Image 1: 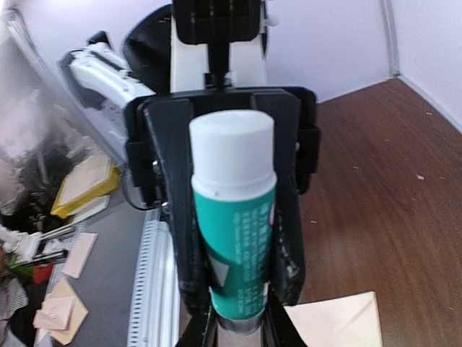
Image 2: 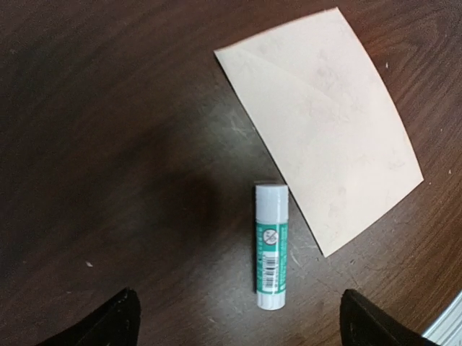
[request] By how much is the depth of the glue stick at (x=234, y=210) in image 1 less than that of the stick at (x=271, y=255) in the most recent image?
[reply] 9.2cm
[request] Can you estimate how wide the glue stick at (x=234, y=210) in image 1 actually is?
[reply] 1.8cm
